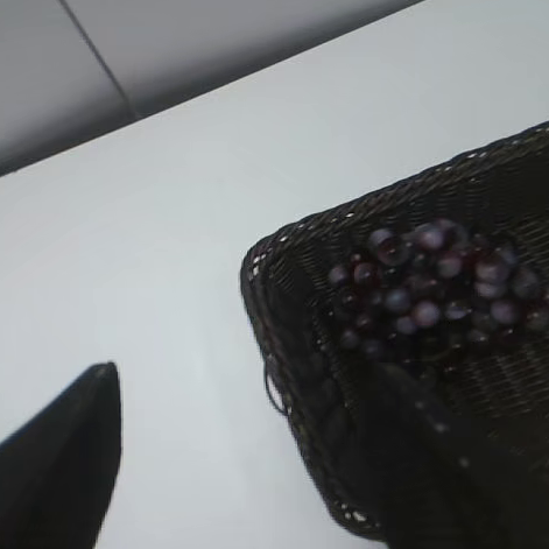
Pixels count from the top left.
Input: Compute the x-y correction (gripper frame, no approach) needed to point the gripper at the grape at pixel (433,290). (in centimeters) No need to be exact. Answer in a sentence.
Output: To center the grape at pixel (433,290) on the tool axis, the gripper moves 13 cm right and 9 cm down.
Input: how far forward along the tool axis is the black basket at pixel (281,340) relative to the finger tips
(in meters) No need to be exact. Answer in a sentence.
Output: Moving straight along its axis, the tool tip reaches the level of the black basket at pixel (281,340) after 0.21 m.
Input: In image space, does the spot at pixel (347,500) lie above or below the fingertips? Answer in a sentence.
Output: The spot at pixel (347,500) appears below the fingertips in the 2D image.
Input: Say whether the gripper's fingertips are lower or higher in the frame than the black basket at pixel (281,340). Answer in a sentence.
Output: In the frame, the gripper's fingertips appear lower than the black basket at pixel (281,340).
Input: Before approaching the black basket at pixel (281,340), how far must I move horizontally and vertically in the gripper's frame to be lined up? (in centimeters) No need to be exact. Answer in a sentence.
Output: To center the black basket at pixel (281,340) on the tool axis, the gripper moves 3 cm right and 10 cm down.
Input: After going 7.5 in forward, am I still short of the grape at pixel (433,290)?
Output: yep
